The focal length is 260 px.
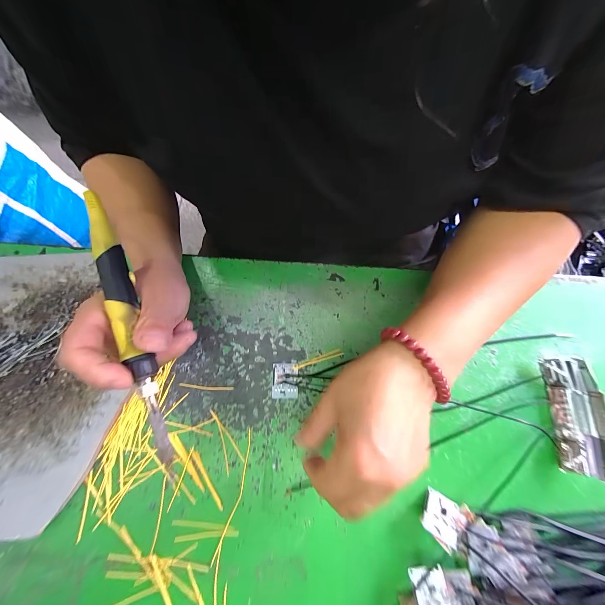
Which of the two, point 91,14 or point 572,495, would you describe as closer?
point 91,14

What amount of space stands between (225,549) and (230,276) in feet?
0.808

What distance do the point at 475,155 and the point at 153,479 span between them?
360mm

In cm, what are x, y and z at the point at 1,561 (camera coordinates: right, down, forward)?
(-24.8, 21.4, 21.2)

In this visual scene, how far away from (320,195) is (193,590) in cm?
38.7

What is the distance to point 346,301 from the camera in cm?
27.9

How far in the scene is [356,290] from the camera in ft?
0.931

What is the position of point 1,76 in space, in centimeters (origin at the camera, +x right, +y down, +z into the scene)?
(-139.2, -104.6, 118.7)

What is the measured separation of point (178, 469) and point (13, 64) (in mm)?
1911

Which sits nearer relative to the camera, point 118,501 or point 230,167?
point 118,501

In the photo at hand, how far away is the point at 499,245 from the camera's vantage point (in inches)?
7.93

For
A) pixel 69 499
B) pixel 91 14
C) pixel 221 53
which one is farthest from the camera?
pixel 221 53

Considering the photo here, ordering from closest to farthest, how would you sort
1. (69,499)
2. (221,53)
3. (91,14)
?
(91,14)
(69,499)
(221,53)

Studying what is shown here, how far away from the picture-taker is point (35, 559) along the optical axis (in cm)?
21.1

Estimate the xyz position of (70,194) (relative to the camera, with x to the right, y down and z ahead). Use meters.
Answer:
(-0.533, -0.247, 0.590)

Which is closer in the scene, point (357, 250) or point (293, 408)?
point (293, 408)

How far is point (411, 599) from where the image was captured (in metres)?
0.194

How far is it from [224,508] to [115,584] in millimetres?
98

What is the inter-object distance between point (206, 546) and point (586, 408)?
0.357 metres

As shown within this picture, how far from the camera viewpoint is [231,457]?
0.234 metres

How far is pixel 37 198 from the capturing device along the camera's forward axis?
0.513m

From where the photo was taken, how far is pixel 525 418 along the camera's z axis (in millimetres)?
240

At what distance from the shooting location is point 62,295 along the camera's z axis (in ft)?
0.872
